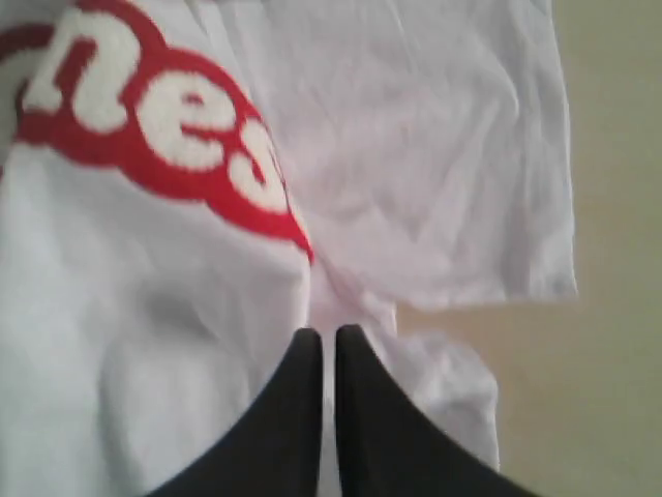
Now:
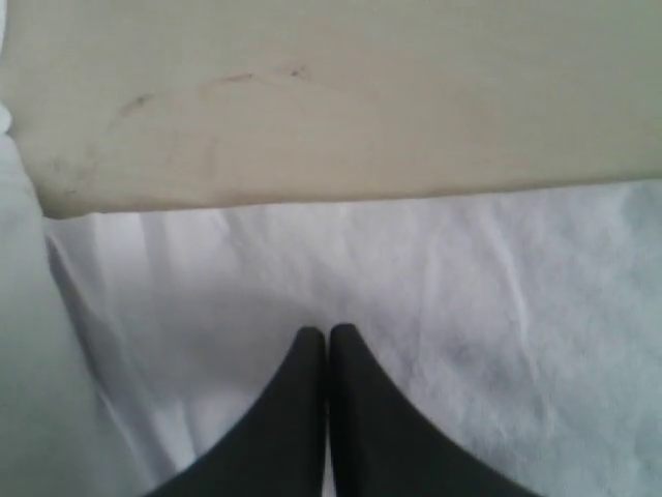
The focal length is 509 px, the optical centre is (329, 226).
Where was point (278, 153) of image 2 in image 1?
out of view
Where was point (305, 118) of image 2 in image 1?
out of view
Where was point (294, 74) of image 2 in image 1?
out of view
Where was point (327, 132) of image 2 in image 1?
out of view
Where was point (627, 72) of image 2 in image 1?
out of view
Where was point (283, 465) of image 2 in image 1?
on the gripper
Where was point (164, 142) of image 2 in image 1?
out of view
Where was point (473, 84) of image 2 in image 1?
out of view
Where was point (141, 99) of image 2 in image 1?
out of view
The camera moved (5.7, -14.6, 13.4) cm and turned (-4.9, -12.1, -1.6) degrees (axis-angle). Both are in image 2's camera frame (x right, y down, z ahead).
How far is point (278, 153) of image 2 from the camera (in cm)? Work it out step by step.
In image 1: out of view, so can't triangulate
Estimated depth ≈ 14.0 cm
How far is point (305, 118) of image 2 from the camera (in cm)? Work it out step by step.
In image 1: out of view, so can't triangulate
Estimated depth ≈ 13.8 cm
